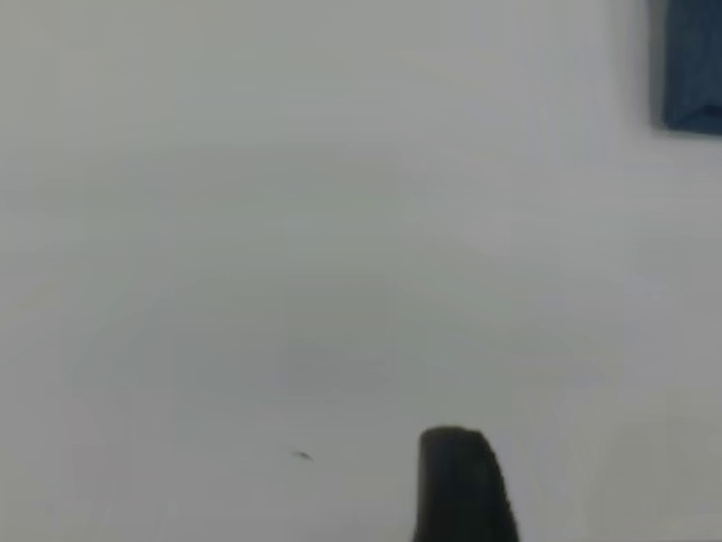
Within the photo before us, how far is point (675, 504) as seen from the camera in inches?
16.02

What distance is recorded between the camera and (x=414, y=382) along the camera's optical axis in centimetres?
42.3

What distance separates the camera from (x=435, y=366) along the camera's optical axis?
42.7cm

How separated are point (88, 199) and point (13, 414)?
0.329 feet

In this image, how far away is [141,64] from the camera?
489mm

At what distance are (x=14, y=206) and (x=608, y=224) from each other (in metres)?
0.251

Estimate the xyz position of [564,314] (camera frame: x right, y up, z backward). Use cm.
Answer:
(8.2, -1.7, -44.3)

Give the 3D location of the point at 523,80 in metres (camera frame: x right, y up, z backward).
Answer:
(0.074, 0.087, -0.498)

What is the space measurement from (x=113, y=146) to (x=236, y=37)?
0.080 meters

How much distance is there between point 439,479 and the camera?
11.4cm

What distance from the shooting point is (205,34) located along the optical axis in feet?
1.634

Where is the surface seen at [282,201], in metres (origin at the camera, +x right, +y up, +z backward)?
(-0.034, 0.030, -0.460)

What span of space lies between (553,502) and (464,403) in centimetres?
4.9

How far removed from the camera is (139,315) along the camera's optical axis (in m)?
0.428

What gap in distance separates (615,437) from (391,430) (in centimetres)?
8.5

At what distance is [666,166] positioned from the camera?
48.0 cm

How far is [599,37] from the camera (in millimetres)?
510

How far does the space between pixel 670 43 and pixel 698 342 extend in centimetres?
13.6
